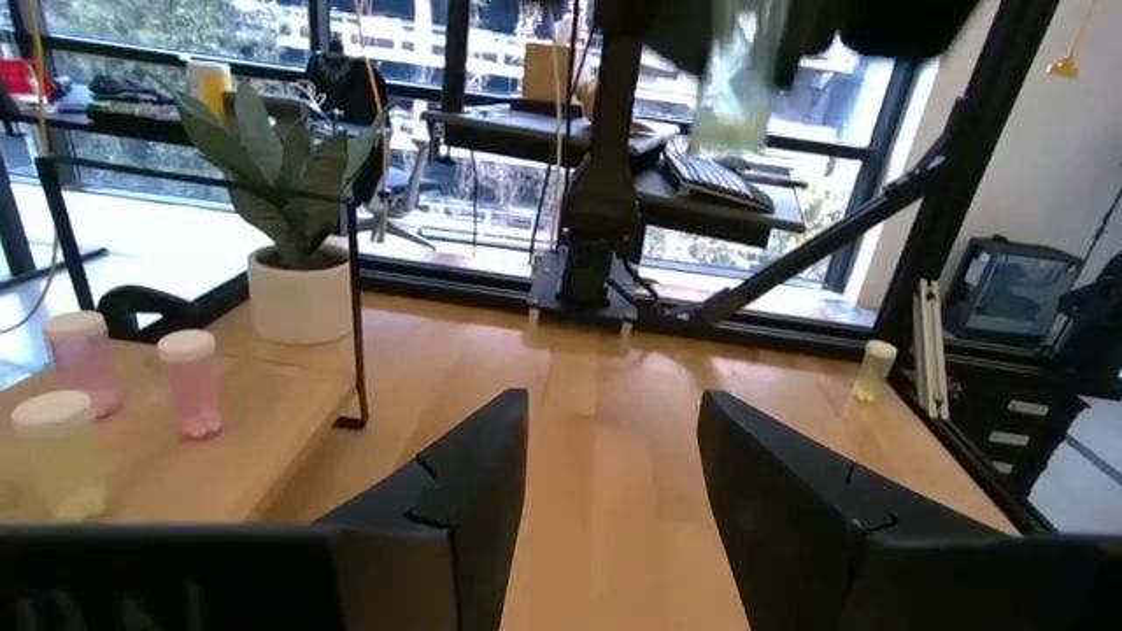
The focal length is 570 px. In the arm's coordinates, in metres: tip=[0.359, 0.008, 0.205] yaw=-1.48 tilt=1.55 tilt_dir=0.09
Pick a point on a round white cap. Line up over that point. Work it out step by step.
Round white cap: at (188, 344)
Going straight down, the gripper lands: below the picture
Gap right in the picture ≈ -0.207 m
Gap up in the picture ≈ 0.191 m
Picture right, in the arm's axes = (cos(yaw), sin(yaw)) = (cos(-1.48), sin(-1.48)) = (0.091, -0.996)
Picture up, in the arm's axes = (-sin(yaw), cos(yaw)) = (0.996, 0.091)
Move = gap right × picture right + gap up × picture up = -0.207 × (0.091, -0.996) + 0.191 × (0.996, 0.091) = (0.171, 0.224) m
Target = tip + move = (0.359, 0.008) + (0.171, 0.224) = (0.530, 0.232) m
Length of the move = √(0.171² + 0.224²) = 0.282 m
Lined up already (within 0.02 m)? 0.282 ≥ 0.02, so no
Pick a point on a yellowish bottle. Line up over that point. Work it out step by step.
Yellowish bottle: at (53, 418)
Going straight down, the gripper lands: below the picture
Gap right in the picture ≈ -0.220 m
Gap up in the picture ≈ 0.116 m
Picture right, in the arm's axes = (cos(yaw), sin(yaw)) = (cos(-1.48), sin(-1.48)) = (0.091, -0.996)
Picture up, in the arm's axes = (-sin(yaw), cos(yaw)) = (0.996, 0.091)
Move = gap right × picture right + gap up × picture up = -0.220 × (0.091, -0.996) + 0.116 × (0.996, 0.091) = (0.096, 0.230) m
Target = tip + move = (0.359, 0.008) + (0.096, 0.230) = (0.455, 0.238) m
Length of the move = √(0.096² + 0.230²) = 0.249 m
Lined up already (within 0.02 m)? 0.249 ≥ 0.02, so no
